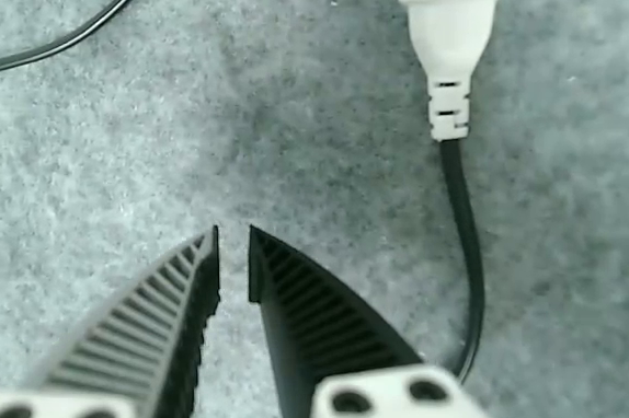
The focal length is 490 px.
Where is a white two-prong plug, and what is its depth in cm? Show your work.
Location: (449, 13)
Edges: (407, 7), (491, 30)
Size in the image = sqrt((491 - 407)^2 + (30 - 7)^2) = 87 px
Actual size: about 2.1 cm
Depth = focal length * actual size / size in the image = 490 * 2.1 / 87 = 11.8 cm
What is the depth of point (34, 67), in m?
0.168
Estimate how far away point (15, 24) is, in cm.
16.9
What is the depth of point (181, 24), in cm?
15.2
